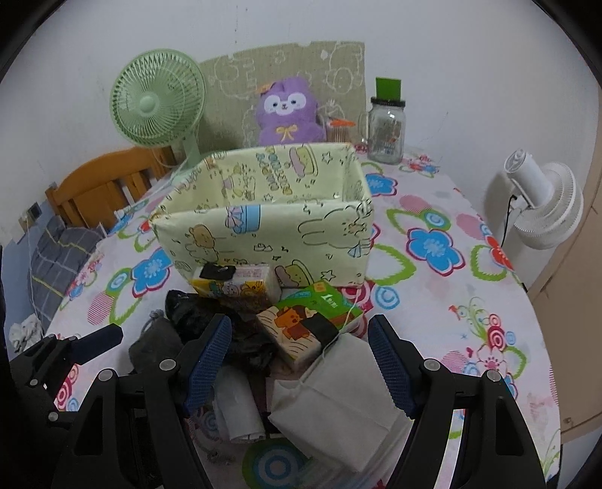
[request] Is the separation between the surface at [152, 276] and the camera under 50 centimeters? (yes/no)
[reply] Yes
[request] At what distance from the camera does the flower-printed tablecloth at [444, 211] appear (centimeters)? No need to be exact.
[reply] 31 centimeters
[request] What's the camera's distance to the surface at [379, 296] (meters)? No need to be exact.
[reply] 0.21 meters
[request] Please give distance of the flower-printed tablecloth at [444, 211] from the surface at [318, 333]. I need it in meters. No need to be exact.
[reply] 0.29 meters
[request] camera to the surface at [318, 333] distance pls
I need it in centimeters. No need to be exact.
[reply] 16 centimeters
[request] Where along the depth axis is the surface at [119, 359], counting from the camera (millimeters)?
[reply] 179 millimeters
